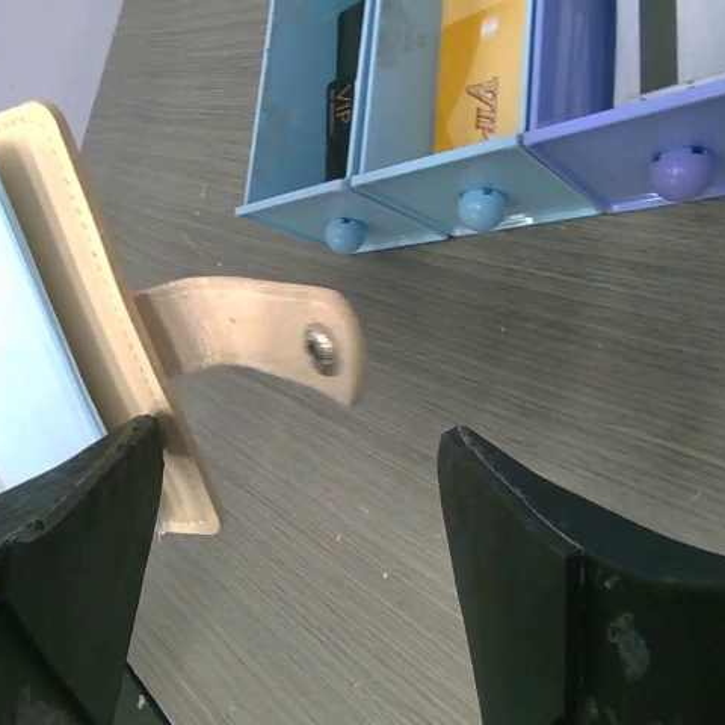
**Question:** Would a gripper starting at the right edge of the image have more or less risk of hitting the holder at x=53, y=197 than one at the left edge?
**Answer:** less

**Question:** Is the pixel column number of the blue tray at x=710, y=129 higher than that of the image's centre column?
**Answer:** yes

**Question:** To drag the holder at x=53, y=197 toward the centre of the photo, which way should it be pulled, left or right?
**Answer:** right

